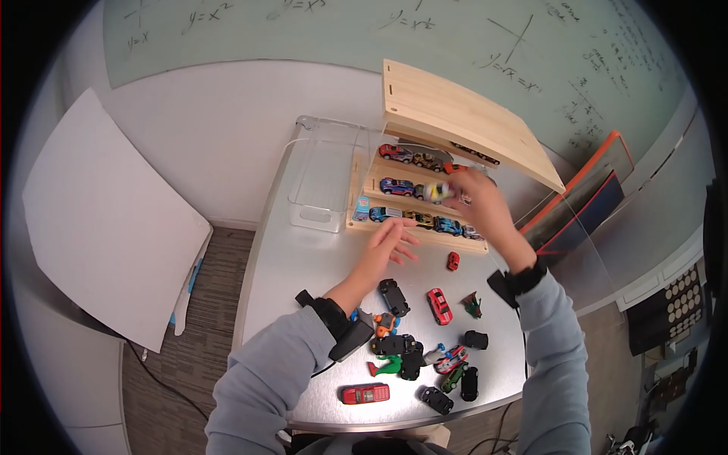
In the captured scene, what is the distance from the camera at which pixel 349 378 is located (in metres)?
0.307

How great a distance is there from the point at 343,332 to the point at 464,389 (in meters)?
0.248

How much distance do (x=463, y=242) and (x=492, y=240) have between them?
0.193m

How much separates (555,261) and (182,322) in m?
1.541

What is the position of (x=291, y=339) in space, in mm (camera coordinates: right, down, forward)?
(-92, 123, 257)

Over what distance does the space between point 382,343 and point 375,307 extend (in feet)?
0.207

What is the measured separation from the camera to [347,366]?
315mm

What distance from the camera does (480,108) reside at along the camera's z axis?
1.026 feet

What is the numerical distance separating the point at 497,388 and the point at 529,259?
0.283 metres

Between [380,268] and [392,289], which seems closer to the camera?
[380,268]

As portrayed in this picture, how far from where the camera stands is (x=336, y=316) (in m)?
0.298

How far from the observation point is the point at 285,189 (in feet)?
1.436

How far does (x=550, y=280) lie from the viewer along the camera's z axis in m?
0.252

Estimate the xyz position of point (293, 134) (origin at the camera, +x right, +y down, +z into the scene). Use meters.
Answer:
(-0.188, -0.266, 0.535)

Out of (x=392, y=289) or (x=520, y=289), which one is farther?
(x=392, y=289)

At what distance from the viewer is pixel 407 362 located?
320 mm

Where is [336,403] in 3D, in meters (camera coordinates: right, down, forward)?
(-0.045, 0.247, 0.282)

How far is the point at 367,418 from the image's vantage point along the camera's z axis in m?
0.279

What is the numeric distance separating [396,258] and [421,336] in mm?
142

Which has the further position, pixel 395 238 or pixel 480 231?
pixel 395 238

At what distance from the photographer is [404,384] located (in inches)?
12.63
